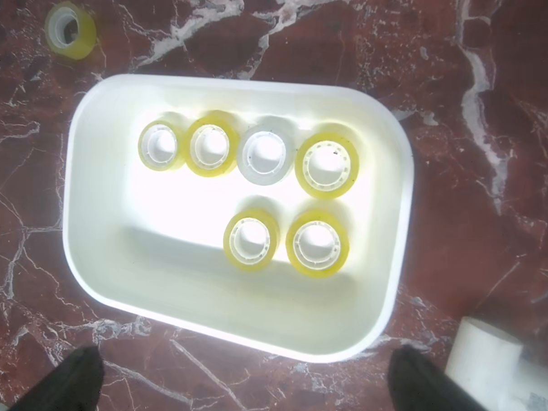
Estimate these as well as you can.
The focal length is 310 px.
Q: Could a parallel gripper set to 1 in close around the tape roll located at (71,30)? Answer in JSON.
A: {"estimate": false}
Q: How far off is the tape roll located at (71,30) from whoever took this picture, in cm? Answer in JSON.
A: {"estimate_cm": 31}
